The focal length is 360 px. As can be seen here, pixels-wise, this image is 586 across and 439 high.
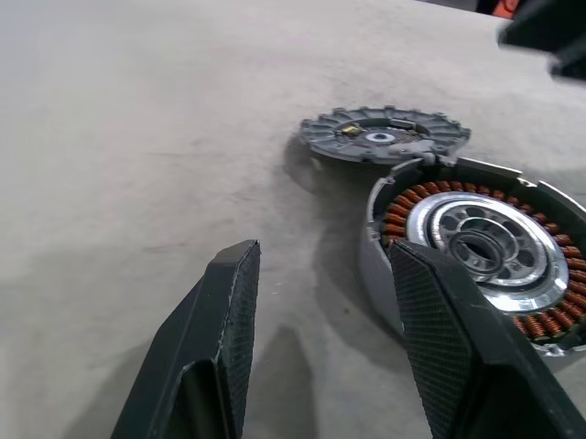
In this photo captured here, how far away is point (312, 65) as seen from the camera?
0.963 ft

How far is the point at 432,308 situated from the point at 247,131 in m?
0.17

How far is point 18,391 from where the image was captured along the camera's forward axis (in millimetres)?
109

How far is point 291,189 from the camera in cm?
18.6

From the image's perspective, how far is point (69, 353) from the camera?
118 millimetres

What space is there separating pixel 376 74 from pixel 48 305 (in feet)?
0.88

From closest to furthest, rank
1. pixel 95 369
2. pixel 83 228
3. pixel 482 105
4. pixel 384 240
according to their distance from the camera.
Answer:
pixel 95 369 → pixel 384 240 → pixel 83 228 → pixel 482 105

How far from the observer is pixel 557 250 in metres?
0.14

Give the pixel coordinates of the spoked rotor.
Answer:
(384, 136)

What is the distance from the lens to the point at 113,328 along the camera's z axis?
0.12 metres

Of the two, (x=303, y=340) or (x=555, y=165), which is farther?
(x=555, y=165)

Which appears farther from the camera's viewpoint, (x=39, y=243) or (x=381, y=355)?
(x=39, y=243)

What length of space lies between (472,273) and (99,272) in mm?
139

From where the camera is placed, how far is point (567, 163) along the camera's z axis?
220mm

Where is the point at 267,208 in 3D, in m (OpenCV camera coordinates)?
(-0.012, -0.005, 0.175)

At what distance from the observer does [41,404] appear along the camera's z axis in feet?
0.35

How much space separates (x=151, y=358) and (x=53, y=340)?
0.08 metres

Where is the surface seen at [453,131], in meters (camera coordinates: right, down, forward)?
(0.088, -0.049, 0.198)
